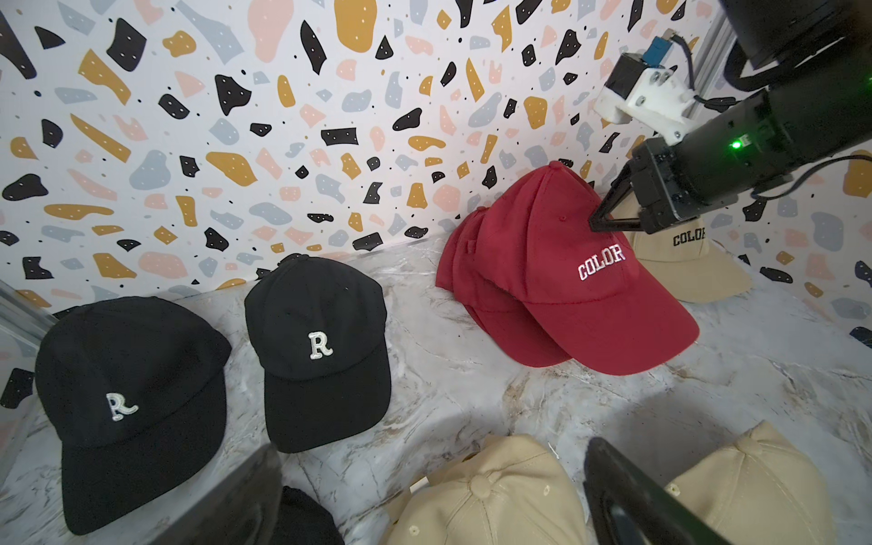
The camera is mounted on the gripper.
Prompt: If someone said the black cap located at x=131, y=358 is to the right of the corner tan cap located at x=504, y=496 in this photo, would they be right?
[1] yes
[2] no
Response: 2

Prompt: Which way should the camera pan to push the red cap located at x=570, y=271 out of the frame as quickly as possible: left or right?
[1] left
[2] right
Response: 1

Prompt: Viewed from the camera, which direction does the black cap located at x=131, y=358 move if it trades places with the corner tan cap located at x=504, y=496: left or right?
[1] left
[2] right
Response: 2

